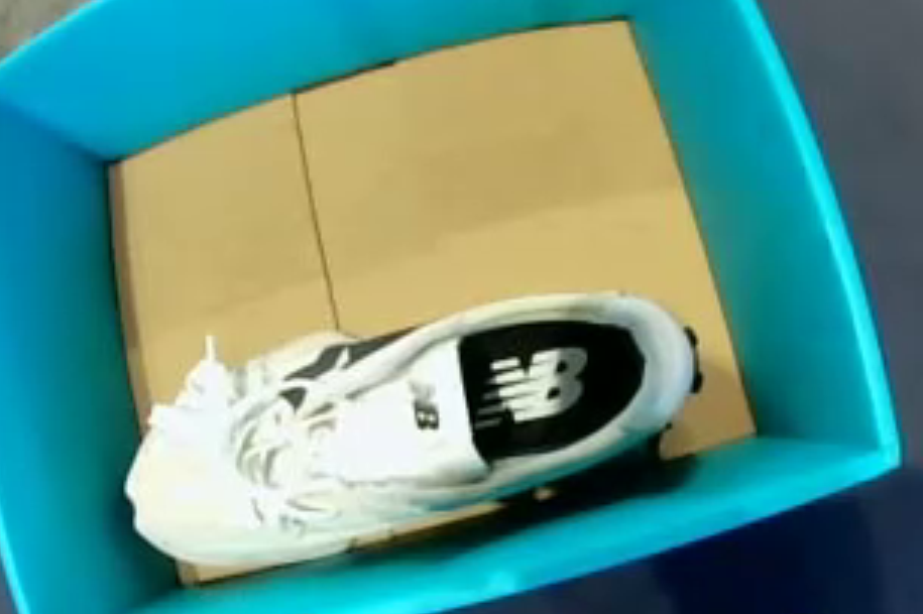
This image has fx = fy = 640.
Query: Is the 0.09 m opening of the gripper wide enough for the sneaker?
Result: yes
Query: Answer down or up: on screen, which way is the sneaker from the box at <416, 189>?
Result: down
